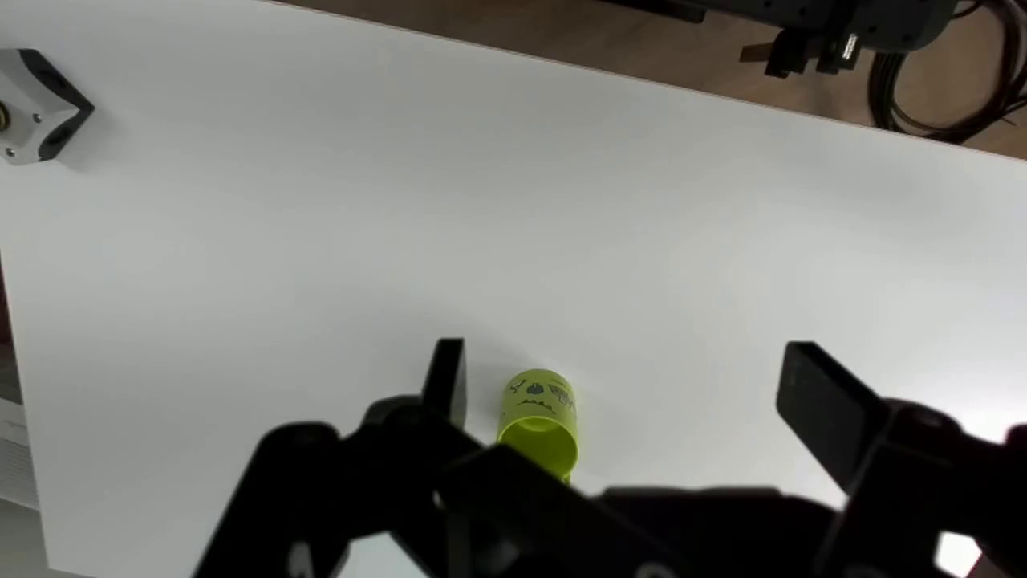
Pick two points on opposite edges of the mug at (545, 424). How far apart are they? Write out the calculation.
True size ~ 7.8 cm
Endpoints: (499, 419), (577, 429)
Apparent size = sqrt((577 - 499)**2 + (429 - 419)**2) = 79 px
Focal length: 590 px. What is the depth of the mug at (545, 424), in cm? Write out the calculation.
Distance = focal length * true size / apparent size = 590 * 7.8 / 79 = 58.3 cm
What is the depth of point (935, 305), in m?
0.62
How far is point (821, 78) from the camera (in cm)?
128.7
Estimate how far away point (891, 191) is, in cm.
57.6
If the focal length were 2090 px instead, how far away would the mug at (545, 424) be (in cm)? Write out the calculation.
Distance = focal length * true size / apparent size = 2090 * 7.8 / 79 = 206.4 cm
